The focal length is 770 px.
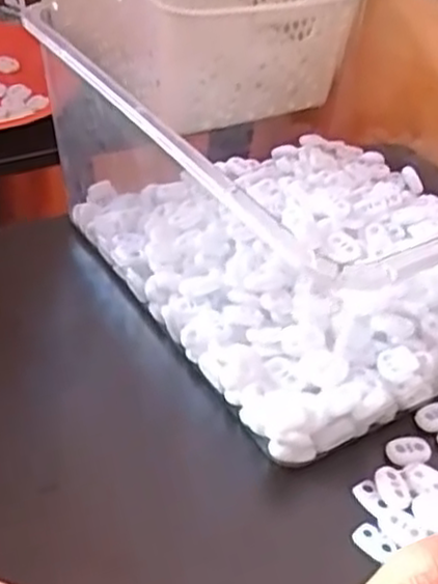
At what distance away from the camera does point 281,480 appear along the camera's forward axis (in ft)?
1.292

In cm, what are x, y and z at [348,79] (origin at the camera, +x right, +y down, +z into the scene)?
(11.8, -19.4, 70.0)

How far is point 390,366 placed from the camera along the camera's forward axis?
407mm

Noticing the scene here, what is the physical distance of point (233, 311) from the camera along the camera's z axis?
16.85 inches

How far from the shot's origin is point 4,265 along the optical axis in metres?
0.484

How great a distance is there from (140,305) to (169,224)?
0.210 ft

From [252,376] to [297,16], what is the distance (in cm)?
35.7

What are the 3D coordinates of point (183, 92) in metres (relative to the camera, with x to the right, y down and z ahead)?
(-0.030, -0.168, 0.637)

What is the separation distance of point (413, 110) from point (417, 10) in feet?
0.377

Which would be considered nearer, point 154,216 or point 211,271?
point 211,271

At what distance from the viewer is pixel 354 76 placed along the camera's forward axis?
0.698 metres

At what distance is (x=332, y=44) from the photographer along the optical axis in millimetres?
673

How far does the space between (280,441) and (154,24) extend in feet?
1.202

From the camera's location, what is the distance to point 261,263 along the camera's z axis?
45.5cm

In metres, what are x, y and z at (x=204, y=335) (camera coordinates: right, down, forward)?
(-0.008, 0.023, 0.420)

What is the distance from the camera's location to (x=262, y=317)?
0.424 m

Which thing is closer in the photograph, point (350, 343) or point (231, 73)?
point (350, 343)

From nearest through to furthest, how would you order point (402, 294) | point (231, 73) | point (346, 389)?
point (346, 389) < point (402, 294) < point (231, 73)

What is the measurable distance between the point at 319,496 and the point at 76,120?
0.270 meters

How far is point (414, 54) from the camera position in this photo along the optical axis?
27.11 inches

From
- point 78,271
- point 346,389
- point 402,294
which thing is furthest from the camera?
point 78,271

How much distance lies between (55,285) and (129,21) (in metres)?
0.251

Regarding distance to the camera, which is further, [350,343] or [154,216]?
[154,216]
